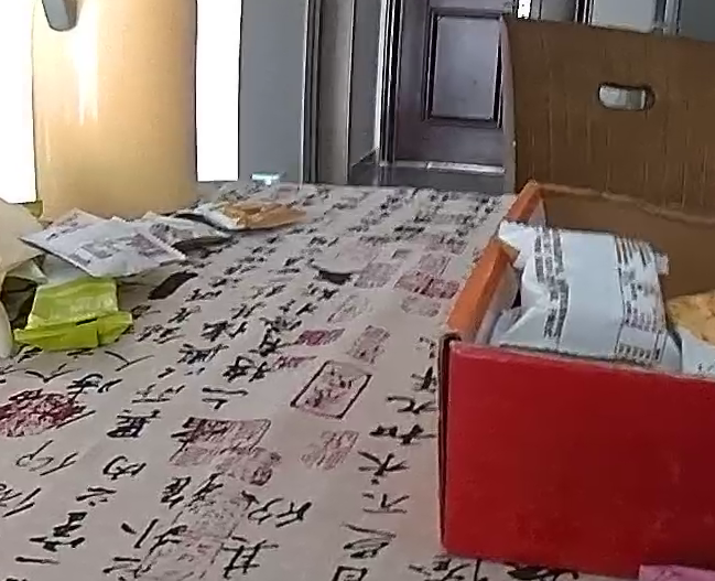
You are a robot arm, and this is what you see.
How much distance separates the camera from the tabletop at (94, 524)?
1: 57 cm
2: 38 cm
3: 85 cm
4: 26 cm
-> 4
Figure out the depth difference between pixel (126, 115) and the closer pixel (605, 257)
1: 17 cm
2: 25 cm
3: 35 cm
4: 50 cm
-> 3
What's the camera's distance to pixel (681, 9)?
1: 87 cm
2: 279 cm
3: 156 cm
-> 2
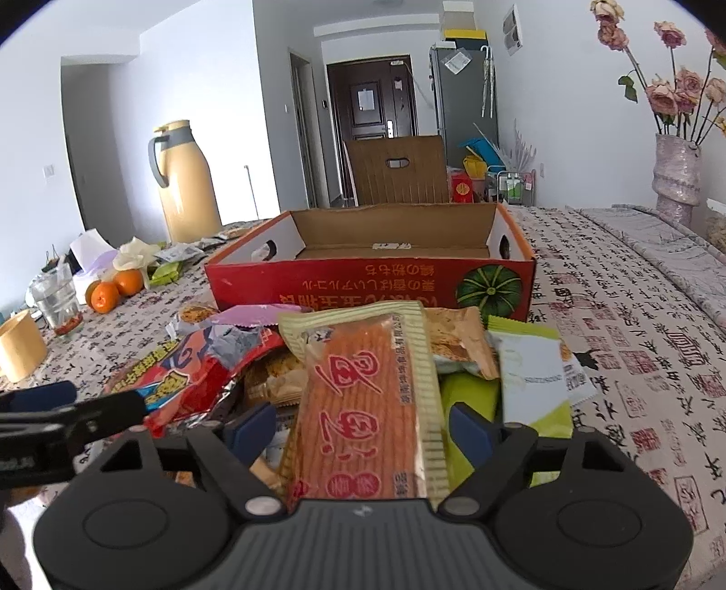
How much distance separates the camera from pixel (340, 87)?
1: 386 cm
2: 183 cm
-> 1
Figure out the depth difference between the box at (372, 282) and the closer orange pack at (358, 408)
1: 12 cm
2: 28 cm
3: 8 cm
4: 19 cm
-> 1
What's the camera's distance to pixel (237, 327)?
1: 7 cm
2: 24 cm
3: 13 cm
-> 2
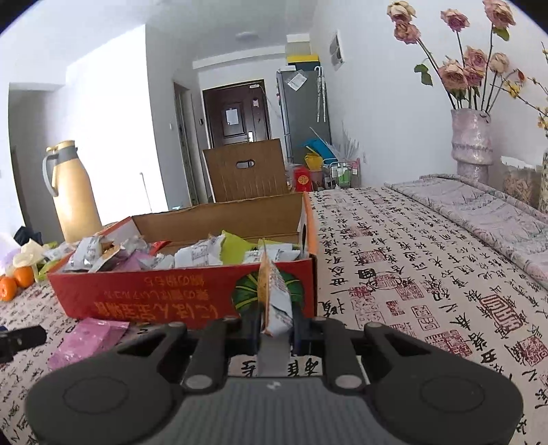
How much distance separates the camera from pixel (361, 307)?
1: 37 cm
2: 23 cm
3: 58 cm
-> 2
Figure out the depth difference between pixel (202, 221) and the closer red box at (144, 297)
1: 9 cm
2: 4 cm
3: 21 cm
-> 3
What's the camera's distance to pixel (145, 51)?
1: 195 cm
2: 318 cm
-> 1
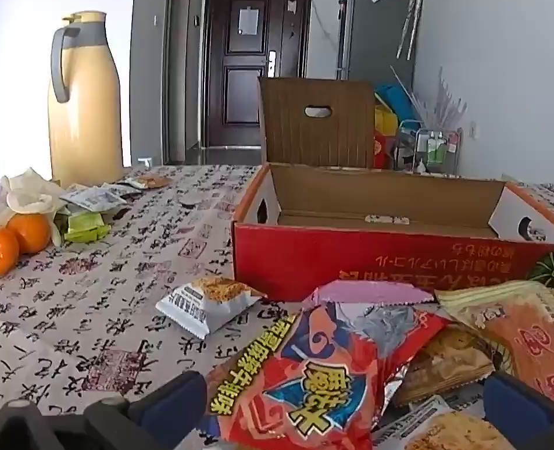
How much distance separates the camera from the open red box at (408, 253)?
1: 67 cm
2: 131 cm
3: 258 cm
4: 34 cm
-> 4
Figure out the depth difference between pixel (260, 289) and the closer red bag at (314, 387)
1: 31 cm
2: 16 cm
3: 59 cm
4: 114 cm
-> 2
What's the camera's distance to the small white cracker pack at (210, 302)?
1: 67 cm
2: 16 cm
3: 7 cm
4: 32 cm
-> 4
